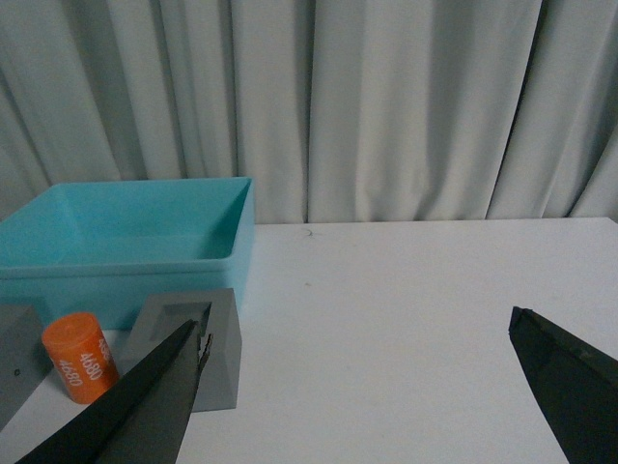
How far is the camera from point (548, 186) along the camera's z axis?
65.3cm

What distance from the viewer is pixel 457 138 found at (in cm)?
59.8

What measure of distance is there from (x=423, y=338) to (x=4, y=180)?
2.342 feet

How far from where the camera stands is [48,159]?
612 mm

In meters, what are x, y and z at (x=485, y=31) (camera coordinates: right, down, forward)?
(0.234, -0.275, 0.510)

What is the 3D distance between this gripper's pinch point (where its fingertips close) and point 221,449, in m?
0.31

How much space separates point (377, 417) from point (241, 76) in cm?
46.8

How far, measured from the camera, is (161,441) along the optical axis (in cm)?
7.9

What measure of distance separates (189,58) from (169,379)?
1.790 ft

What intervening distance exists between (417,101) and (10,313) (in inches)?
22.64

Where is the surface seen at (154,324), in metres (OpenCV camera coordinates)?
(-0.144, 0.081, 0.354)

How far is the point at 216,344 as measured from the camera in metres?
0.34

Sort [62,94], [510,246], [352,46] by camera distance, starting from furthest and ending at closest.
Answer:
[510,246] → [62,94] → [352,46]

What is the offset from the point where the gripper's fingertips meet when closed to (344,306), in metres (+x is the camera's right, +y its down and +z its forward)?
(0.037, 0.069, 0.403)

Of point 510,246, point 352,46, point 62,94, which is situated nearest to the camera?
point 352,46

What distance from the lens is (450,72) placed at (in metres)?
0.56

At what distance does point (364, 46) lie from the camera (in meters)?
0.51

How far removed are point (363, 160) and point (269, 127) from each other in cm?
15.8

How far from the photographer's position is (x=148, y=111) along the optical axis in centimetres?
57.0

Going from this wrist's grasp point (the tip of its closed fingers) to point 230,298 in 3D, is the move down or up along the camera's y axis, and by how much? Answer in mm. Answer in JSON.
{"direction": "down", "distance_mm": 40}

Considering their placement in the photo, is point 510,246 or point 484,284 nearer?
point 484,284

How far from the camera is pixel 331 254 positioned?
1.985 feet

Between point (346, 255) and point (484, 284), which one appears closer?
point (484, 284)

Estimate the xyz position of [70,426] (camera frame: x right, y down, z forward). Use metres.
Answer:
(-0.041, 0.032, 0.065)

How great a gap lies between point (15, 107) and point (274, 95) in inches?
15.76

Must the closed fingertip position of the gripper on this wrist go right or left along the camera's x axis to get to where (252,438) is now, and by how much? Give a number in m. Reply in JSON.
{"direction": "left", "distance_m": 0.061}

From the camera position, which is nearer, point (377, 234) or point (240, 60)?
point (240, 60)
